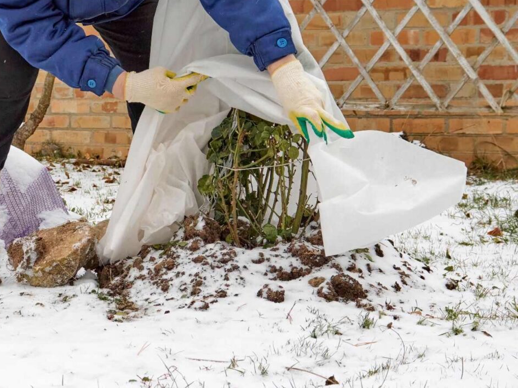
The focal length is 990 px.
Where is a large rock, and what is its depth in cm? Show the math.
Position in the image: (53, 253)
Edges: (14, 268), (97, 237)
Size in pixels = √((97 − 14)² + (268 − 237)²) = 89 px
True size ≈ 24.4 cm
Depth = focal length × true size / size in pixels = 990 × 24.4 / 89 = 271.4 cm
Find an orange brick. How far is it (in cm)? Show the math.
Position in the image: (418, 125)
Edges: (391, 124), (444, 125)
Size in pixels = √((444 − 391)² + (125 − 124)²) = 53 px
True size ≈ 24.0 cm
Depth = focal length × true size / size in pixels = 990 × 24.0 / 53 = 448.3 cm
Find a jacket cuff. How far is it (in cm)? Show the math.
Position in the image: (272, 48)
Edges: (253, 59), (291, 36)
Size in pixels = √((291 − 253)² + (59 − 36)²) = 44 px
True size ≈ 11.2 cm
Depth = focal length × true size / size in pixels = 990 × 11.2 / 44 = 252.0 cm
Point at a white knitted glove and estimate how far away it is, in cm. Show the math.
Position in the image: (305, 102)
Edges: (277, 68), (343, 137)
Size in pixels = √((343 − 277)² + (137 − 68)²) = 95 px
True size ≈ 23.3 cm
Depth = focal length × true size / size in pixels = 990 × 23.3 / 95 = 242.8 cm
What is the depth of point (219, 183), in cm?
270.9
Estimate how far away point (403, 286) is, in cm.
255.4
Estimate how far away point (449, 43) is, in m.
4.241
